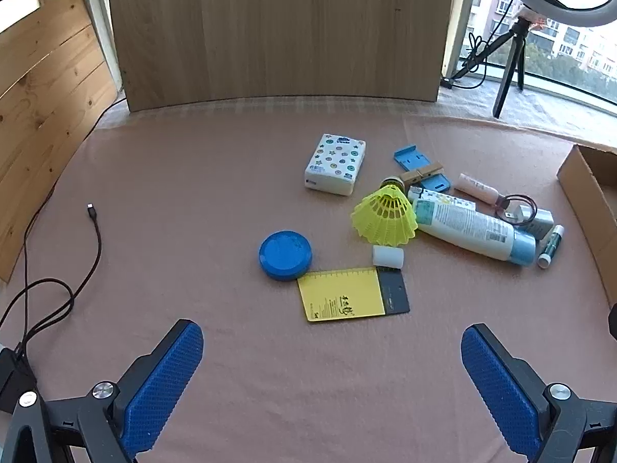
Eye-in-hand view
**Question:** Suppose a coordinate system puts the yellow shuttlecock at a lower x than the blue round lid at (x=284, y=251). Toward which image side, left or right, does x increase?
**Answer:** Left

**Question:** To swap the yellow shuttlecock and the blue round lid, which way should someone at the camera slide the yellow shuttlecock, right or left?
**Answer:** Left

